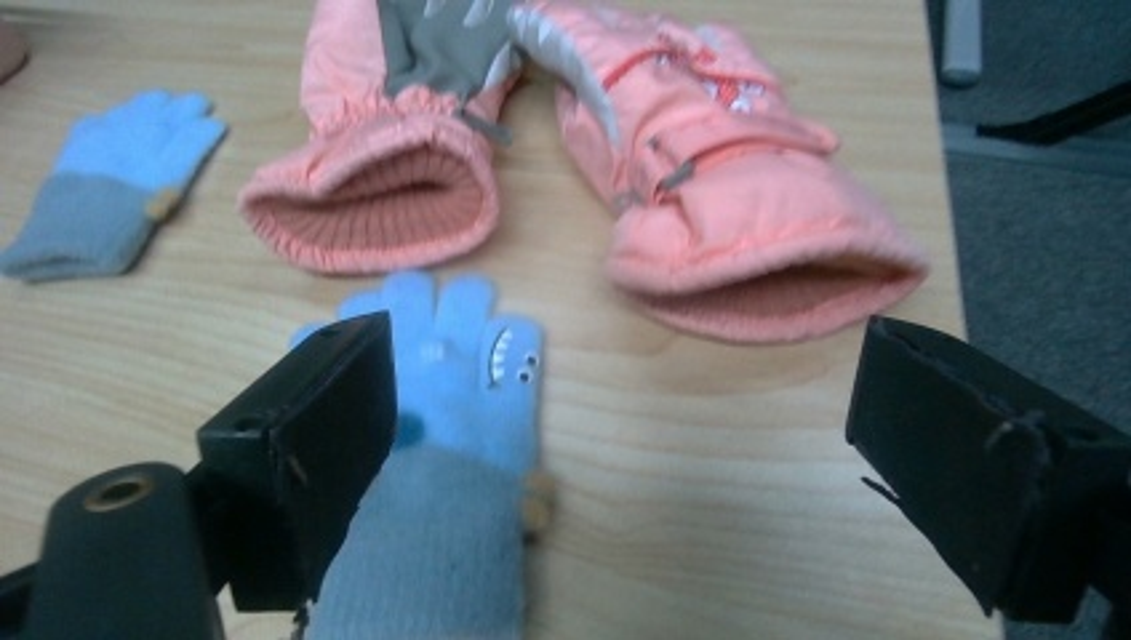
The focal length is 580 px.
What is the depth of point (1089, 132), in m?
1.098
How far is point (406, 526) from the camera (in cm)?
16.0
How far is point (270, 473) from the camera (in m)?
0.062
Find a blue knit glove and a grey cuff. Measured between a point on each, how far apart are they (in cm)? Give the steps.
Blue knit glove: pixel (134, 153), depth: about 28.4 cm
Grey cuff: pixel (89, 228), depth: about 24.9 cm
Offset in the image plane: about 4.3 cm
Depth offset = 28.4 - 24.9 = 3.5 cm
Total distance = sqrt(offset in the image plane^2 + depth offset^2) = sqrt(4.3^2 + 3.5^2) = 5.5 cm
